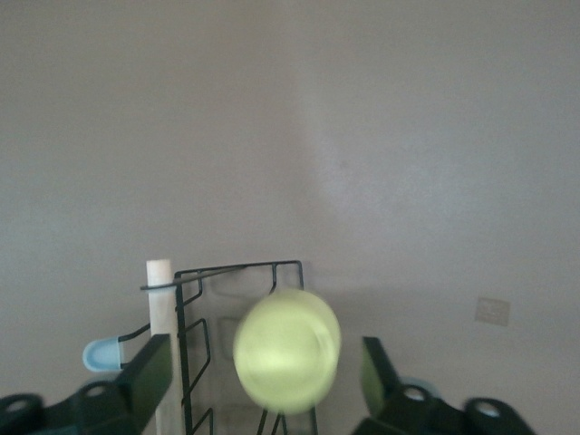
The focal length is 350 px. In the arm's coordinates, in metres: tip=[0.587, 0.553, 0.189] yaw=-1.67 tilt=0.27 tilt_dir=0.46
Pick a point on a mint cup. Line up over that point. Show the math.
Mint cup: pixel (286, 342)
Spot straight below the gripper: (284, 327)
Error right in the image: about 0.002 m
Error up in the image: about -0.008 m
Image right, in the arm's axes = (cos(yaw), sin(yaw)) = (cos(-1.67), sin(-1.67)) = (-0.099, -0.995)
Image up, in the arm's axes = (-sin(yaw), cos(yaw)) = (0.995, -0.099)
Move = error right * image right + error up * image up = 0.002 * (-0.099, -0.995) + (-0.008) * (0.995, -0.099) = (-0.008, -0.001) m
New position = tip + move = (0.587, 0.553) + (-0.008, -0.001) = (0.579, 0.552) m
Distance to move = sqrt((-0.008)^2 + (-0.001)^2) = 0.008 m
Lined up already (within 0.02 m)? 0.008 < 0.02, so yes
